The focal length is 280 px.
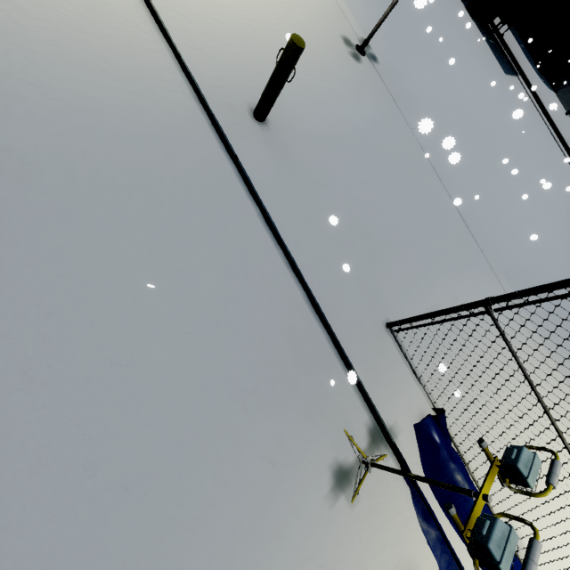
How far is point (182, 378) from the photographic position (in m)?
2.86

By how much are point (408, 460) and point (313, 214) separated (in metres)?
3.63

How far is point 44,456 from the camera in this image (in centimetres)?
222

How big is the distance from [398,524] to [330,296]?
9.77 ft

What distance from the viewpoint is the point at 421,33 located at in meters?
10.1

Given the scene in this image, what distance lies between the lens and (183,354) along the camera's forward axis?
9.66 feet

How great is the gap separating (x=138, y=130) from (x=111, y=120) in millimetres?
282

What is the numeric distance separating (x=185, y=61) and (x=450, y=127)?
818 centimetres

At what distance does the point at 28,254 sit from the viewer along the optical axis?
256cm

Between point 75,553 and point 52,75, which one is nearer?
point 75,553

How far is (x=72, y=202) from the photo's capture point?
287 centimetres

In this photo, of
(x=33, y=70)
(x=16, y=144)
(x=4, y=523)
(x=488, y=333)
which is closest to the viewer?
(x=4, y=523)

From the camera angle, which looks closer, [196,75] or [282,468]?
[282,468]

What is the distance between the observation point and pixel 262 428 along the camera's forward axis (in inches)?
122

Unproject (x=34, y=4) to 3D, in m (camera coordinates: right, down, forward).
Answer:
(-2.90, -3.25, 3.30)

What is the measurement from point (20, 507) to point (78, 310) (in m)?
1.49

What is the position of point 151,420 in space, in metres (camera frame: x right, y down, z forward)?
(-1.23, 1.25, 2.63)

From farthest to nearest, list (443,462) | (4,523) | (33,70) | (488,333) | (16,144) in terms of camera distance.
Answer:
(488,333), (443,462), (33,70), (16,144), (4,523)

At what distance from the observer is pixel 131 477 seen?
244 cm

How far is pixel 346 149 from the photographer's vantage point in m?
5.21

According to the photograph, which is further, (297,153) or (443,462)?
(297,153)

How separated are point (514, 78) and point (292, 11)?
1638 centimetres

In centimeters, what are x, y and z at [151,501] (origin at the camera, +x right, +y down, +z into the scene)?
(-115, 187, 246)
